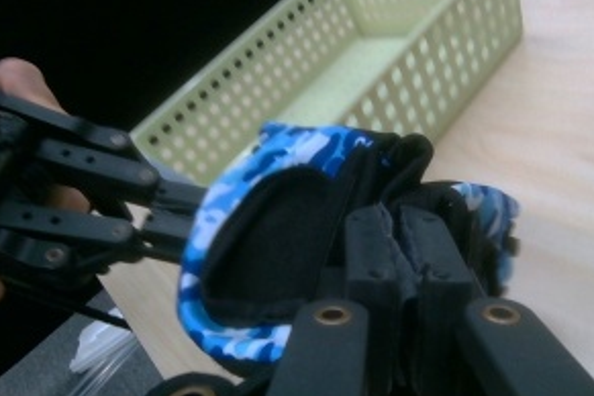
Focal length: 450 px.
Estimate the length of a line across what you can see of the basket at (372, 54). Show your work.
True span ≈ 29.5 cm
Edges: (174, 94), (521, 26)
Apparent span = √((521 - 174)² + (94 - 26)²) = 354 px
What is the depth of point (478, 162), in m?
0.291
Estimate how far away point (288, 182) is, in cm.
13.0
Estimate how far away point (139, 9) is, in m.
0.747
